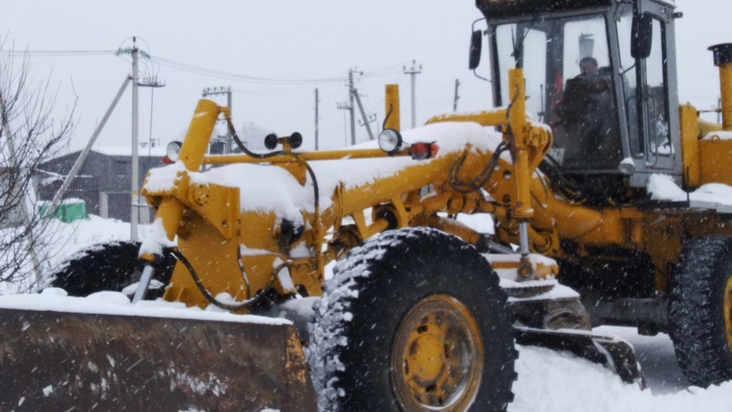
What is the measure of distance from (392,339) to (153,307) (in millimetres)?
1082

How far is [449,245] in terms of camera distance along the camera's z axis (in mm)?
4229

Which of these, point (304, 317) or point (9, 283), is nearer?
point (304, 317)

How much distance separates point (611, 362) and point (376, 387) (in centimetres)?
211

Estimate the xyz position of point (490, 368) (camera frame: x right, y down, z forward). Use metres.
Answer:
(0.63, 0.82, 4.30)

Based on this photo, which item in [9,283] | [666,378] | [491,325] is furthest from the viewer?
[9,283]

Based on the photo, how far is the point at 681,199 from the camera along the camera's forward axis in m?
6.67

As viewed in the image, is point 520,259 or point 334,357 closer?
point 334,357

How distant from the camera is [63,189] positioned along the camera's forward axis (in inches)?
375

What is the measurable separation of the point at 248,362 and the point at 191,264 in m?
1.40

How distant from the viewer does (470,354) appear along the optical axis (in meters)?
4.27

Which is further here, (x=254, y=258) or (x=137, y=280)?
(x=137, y=280)

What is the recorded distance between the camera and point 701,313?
20.1ft

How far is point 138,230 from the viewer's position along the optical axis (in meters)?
29.6

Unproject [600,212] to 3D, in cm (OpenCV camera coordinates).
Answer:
(188, 5, 687)

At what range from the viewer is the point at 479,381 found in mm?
4243

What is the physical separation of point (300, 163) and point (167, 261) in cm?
117

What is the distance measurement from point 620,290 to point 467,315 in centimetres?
330

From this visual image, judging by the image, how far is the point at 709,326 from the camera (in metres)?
6.15

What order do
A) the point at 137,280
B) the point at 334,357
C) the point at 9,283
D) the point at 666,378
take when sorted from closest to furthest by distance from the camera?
the point at 334,357
the point at 137,280
the point at 666,378
the point at 9,283

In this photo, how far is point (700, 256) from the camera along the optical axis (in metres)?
6.33

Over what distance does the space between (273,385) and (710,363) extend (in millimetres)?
4056

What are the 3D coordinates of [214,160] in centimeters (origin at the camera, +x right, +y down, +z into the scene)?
(-94, -29, 538)
